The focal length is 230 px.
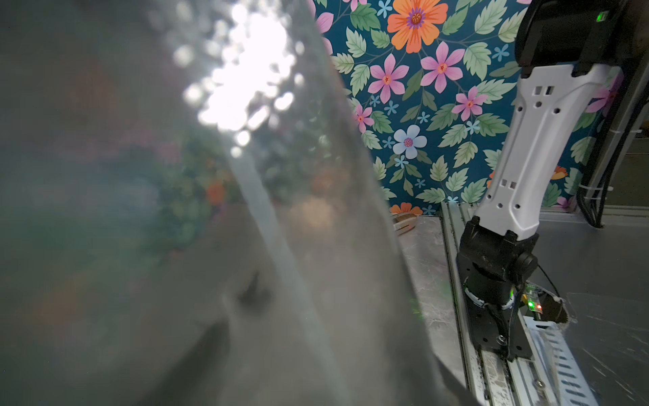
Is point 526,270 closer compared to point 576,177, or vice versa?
point 526,270

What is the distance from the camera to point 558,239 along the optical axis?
0.51 metres

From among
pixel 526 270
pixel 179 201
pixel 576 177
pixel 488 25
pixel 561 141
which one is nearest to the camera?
pixel 179 201

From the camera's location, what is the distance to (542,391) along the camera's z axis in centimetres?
29.6

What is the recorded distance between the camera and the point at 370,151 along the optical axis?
643mm

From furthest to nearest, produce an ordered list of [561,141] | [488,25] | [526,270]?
[488,25] > [526,270] > [561,141]

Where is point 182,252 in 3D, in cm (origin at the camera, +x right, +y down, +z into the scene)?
(-3.6, 1.2, 6.2)

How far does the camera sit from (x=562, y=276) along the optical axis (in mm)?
433

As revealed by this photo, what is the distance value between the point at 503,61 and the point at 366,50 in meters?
0.29

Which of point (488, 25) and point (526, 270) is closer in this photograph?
point (526, 270)

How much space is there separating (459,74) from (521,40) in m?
0.28

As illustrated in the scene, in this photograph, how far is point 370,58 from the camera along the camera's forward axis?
1.760 ft

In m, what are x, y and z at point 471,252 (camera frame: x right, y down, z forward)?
(0.237, 0.068, 0.338)

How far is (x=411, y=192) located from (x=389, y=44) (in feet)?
1.18

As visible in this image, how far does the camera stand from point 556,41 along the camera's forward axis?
9.32 inches

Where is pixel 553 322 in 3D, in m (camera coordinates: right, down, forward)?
(0.390, 0.179, 0.366)

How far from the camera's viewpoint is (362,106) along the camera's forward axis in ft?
1.94

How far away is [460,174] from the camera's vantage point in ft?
1.99

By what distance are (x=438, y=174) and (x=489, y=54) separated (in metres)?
0.26

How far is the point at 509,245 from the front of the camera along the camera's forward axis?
29.5 centimetres

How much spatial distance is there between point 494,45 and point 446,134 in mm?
181

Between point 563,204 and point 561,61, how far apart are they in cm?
51.5

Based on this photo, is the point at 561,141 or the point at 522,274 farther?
the point at 522,274
